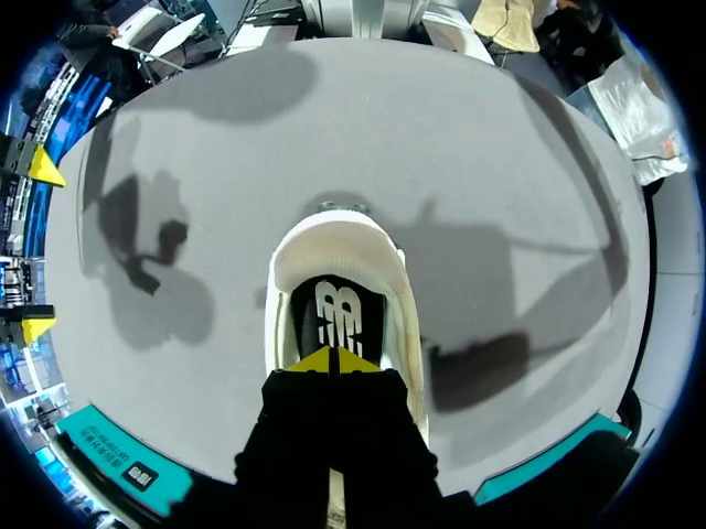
Looking at point (445, 443) and the black insole seen at (337, 314), the one further back is point (445, 443).
Looking through the camera, point (226, 133) is about 192 millimeters away.
The distance between the camera and point (499, 410) comes out to 186 millimeters.
By my estimate, point (541, 305) is 187 millimeters from the camera.
The depth of point (191, 429) is 188 millimeters.
Point (467, 378) appears at a camera distance of 188 millimeters.
